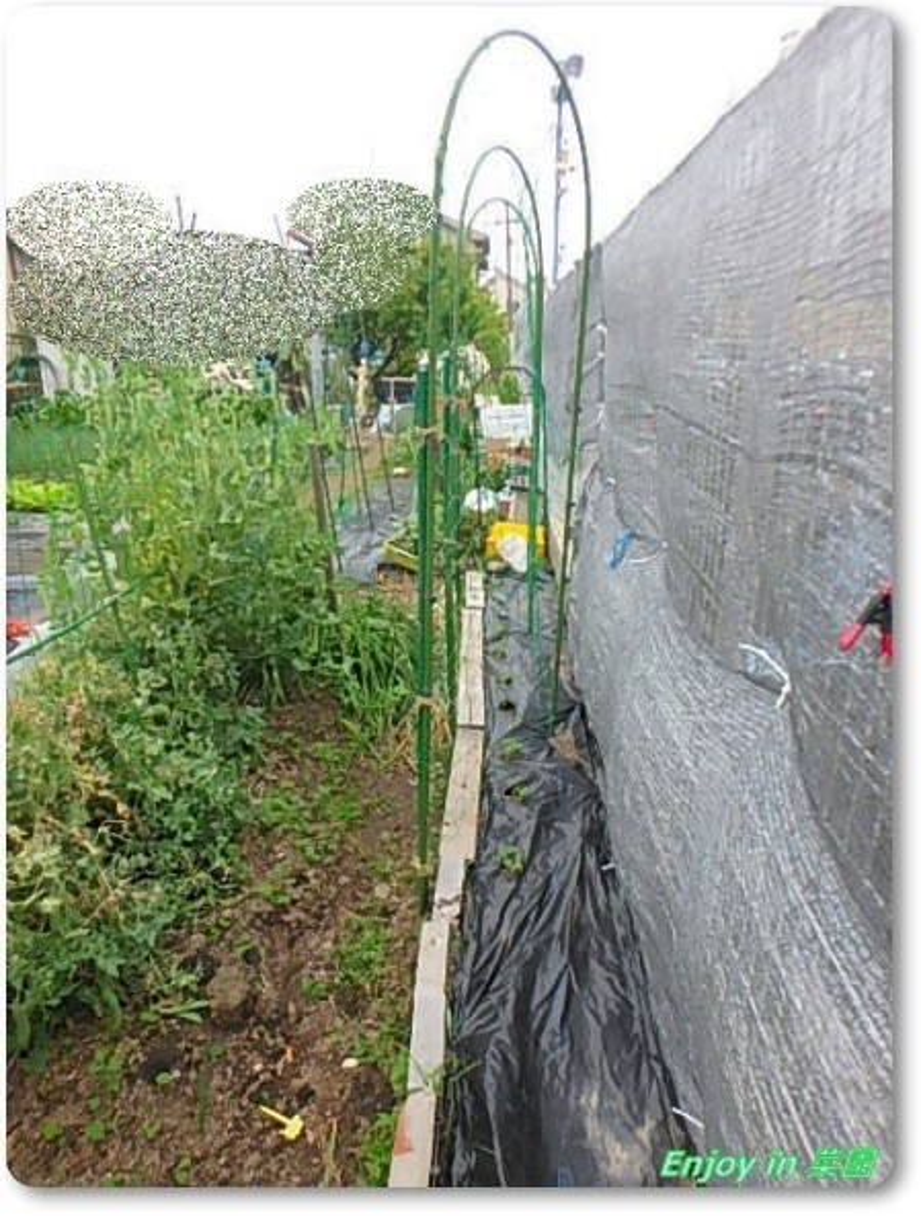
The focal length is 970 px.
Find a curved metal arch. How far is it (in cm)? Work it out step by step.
Location: (429, 423)
Edges: (423, 872), (522, 35)
Apparent size = √((522 - 423)² + (872 - 35)²) = 843 px
Real size ≈ 171.3 cm
Distance = focal length · real size / apparent size = 970 · 171.3 / 843 = 197.1 cm
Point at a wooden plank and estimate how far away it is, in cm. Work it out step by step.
Location: (458, 823)
Edges: (446, 917), (472, 728)
Apparent size = √((472 - 446)² + (917 - 728)²) = 191 px
Real size ≈ 47.6 cm
Distance = focal length · real size / apparent size = 970 · 47.6 / 191 = 241.7 cm
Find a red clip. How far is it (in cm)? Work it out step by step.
Location: (872, 618)
Edges: (850, 649), (891, 583)
Apparent size = √((891 - 850)² + (649 - 583)²) = 78 px
Real size ≈ 9.9 cm
Distance = focal length · real size / apparent size = 970 · 9.9 / 78 = 123.1 cm
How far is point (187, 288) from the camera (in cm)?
187.7
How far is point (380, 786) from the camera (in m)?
2.692
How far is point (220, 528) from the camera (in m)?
2.630
